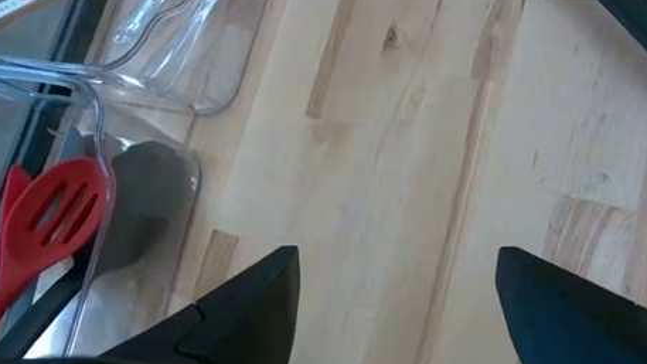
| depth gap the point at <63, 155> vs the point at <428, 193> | 0.09 metres |
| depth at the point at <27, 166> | 0.40 metres |
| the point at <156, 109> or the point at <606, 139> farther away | the point at <156, 109> |
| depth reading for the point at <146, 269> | 0.35 metres |
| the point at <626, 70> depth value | 0.26 metres |
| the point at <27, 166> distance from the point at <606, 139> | 0.44 metres |
